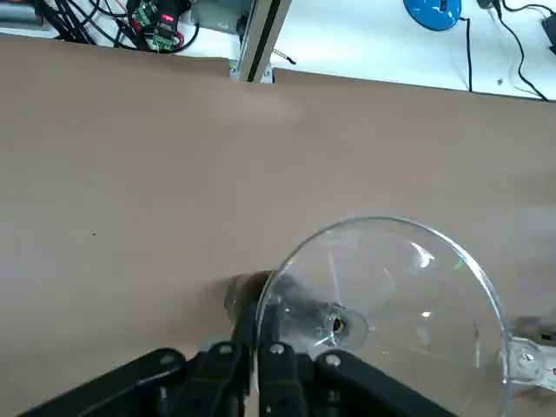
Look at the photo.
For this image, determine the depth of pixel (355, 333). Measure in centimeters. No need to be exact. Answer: about 18 centimetres
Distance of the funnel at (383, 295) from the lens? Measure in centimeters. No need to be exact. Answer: about 18 centimetres
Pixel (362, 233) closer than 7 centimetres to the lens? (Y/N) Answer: N
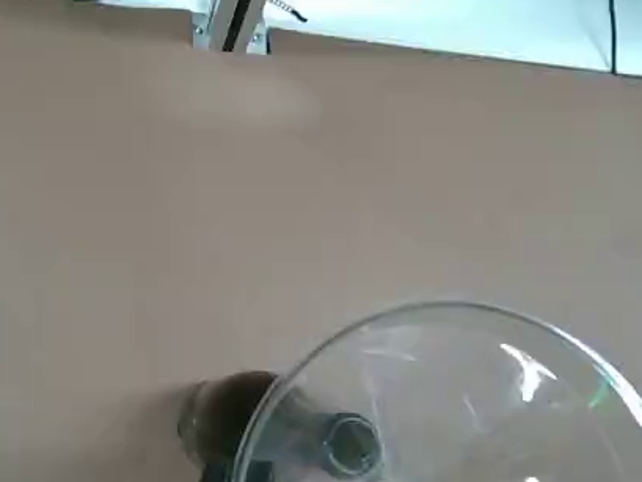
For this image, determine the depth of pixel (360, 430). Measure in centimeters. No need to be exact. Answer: about 18 centimetres
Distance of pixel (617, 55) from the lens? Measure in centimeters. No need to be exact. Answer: about 79 centimetres
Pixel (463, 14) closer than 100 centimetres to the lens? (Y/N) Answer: Y
